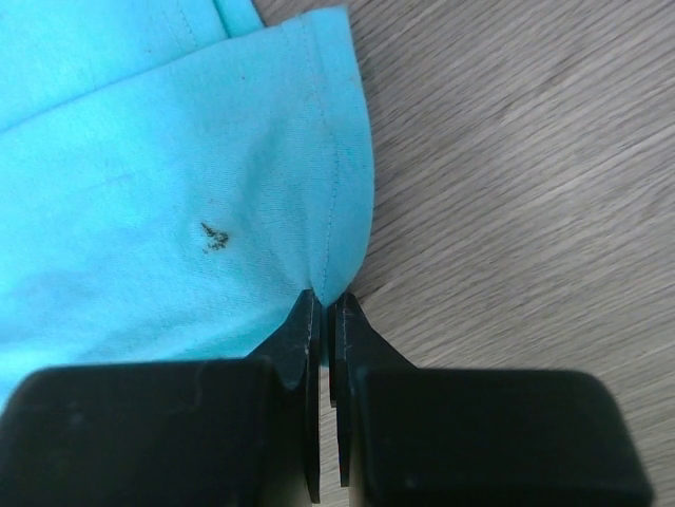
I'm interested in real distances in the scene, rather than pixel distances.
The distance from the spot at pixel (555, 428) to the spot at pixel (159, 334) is 16.5 cm.
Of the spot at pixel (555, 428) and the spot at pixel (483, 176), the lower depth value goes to the spot at pixel (555, 428).
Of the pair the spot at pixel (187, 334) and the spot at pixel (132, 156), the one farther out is the spot at pixel (187, 334).
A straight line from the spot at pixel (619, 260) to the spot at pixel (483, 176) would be 5.3 cm long.
